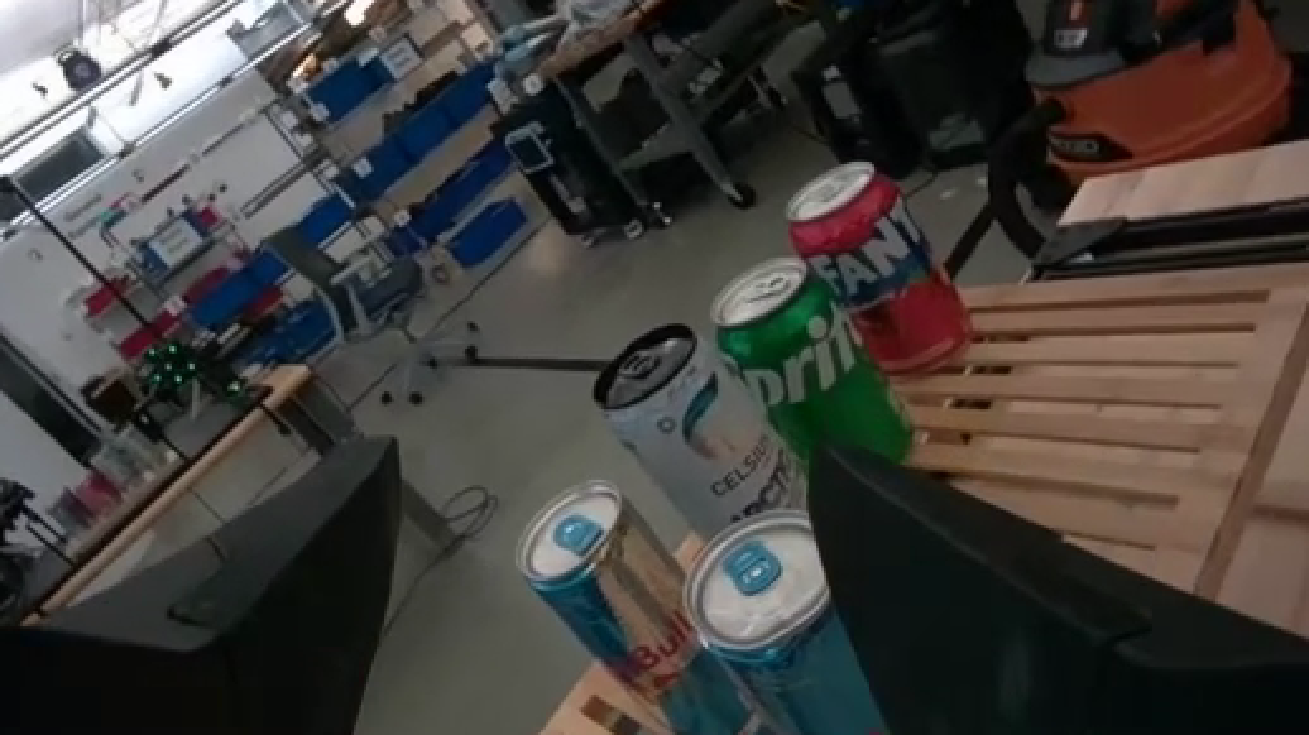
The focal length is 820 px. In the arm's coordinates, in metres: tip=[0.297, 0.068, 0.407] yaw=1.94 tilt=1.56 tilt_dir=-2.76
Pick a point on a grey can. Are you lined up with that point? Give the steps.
Grey can: pixel (683, 412)
Spot straight below the gripper: below the picture
Error right in the picture: about -0.011 m
Error up in the picture: about 0.212 m
Picture right, in the arm's axes = (cos(yaw), sin(yaw)) = (cos(1.94), sin(1.94)) = (-0.361, 0.933)
Picture up, in the arm's axes = (-sin(yaw), cos(yaw)) = (-0.933, -0.361)
Move = error right * picture right + error up * picture up = -0.011 * (-0.361, 0.933) + 0.212 * (-0.933, -0.361) = (-0.194, -0.087) m
New position = tip + move = (0.297, 0.068) + (-0.194, -0.087) = (0.103, -0.019) m
Length of the move = sqrt((-0.194)^2 + (-0.087)^2) = 0.213 m
Lined up (within 0.02 m)? 0.213 >= 0.02, so no
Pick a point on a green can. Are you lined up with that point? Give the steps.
Green can: pixel (784, 332)
Spot straight below the gripper: below the picture
Error right in the picture: about 0.044 m
Error up in the picture: about 0.281 m
Picture right, in the arm's axes = (cos(yaw), sin(yaw)) = (cos(1.94), sin(1.94)) = (-0.361, 0.933)
Picture up, in the arm's axes = (-sin(yaw), cos(yaw)) = (-0.933, -0.361)
Move = error right * picture right + error up * picture up = 0.044 * (-0.361, 0.933) + 0.281 * (-0.933, -0.361) = (-0.278, -0.060) m
New position = tip + move = (0.297, 0.068) + (-0.278, -0.060) = (0.019, 0.008) m
Length of the move = sqrt((-0.278)^2 + (-0.060)^2) = 0.284 m
Lined up (within 0.02 m)? 0.284 >= 0.02, so no
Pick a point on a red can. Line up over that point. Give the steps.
Red can: pixel (857, 233)
Spot straight below the gripper: below the picture
Error right in the picture: about 0.108 m
Error up in the picture: about 0.344 m
Picture right, in the arm's axes = (cos(yaw), sin(yaw)) = (cos(1.94), sin(1.94)) = (-0.361, 0.933)
Picture up, in the arm's axes = (-sin(yaw), cos(yaw)) = (-0.933, -0.361)
Move = error right * picture right + error up * picture up = 0.108 * (-0.361, 0.933) + 0.344 * (-0.933, -0.361) = (-0.360, -0.023) m
New position = tip + move = (0.297, 0.068) + (-0.360, -0.023) = (-0.063, 0.045) m
Length of the move = sqrt((-0.360)^2 + (-0.023)^2) = 0.361 m
Already lined up (within 0.02 m)? 0.361 >= 0.02, so no
